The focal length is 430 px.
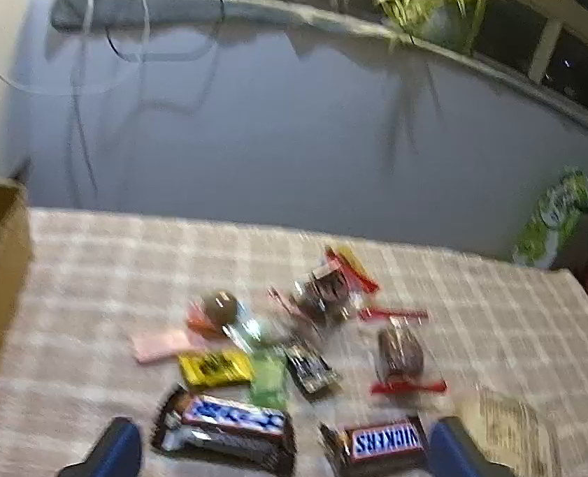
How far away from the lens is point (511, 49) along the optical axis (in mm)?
1394

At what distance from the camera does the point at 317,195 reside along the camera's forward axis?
2.700 ft

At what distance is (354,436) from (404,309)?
0.153m

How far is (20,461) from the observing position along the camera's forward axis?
0.167 meters

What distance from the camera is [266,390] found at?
0.798 ft

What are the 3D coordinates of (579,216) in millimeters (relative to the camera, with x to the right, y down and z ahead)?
(612, -70, 781)

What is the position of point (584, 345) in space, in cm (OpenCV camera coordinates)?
(30.3, 9.8, 36.3)

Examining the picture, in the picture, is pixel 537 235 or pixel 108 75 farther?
pixel 537 235

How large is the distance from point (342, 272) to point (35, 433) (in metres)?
0.233

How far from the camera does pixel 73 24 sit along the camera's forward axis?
1.838ft

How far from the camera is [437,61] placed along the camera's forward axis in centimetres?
69.9

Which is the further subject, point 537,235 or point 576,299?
point 537,235

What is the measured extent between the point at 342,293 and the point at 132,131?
0.550 meters

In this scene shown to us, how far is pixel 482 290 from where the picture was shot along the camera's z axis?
0.396 m

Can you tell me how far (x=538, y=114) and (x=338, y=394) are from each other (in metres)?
0.792

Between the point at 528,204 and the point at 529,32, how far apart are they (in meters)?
0.931

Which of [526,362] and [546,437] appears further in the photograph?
[526,362]

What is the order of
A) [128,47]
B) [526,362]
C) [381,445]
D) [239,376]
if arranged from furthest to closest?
[128,47] → [526,362] → [239,376] → [381,445]

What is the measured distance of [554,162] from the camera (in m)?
0.840

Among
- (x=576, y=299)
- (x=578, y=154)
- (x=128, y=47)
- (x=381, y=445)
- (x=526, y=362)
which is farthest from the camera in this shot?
(x=578, y=154)

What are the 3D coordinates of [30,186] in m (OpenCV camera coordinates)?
(-0.496, -0.116, 0.708)

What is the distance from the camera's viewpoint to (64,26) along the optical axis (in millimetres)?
558

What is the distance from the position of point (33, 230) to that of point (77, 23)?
0.435 meters
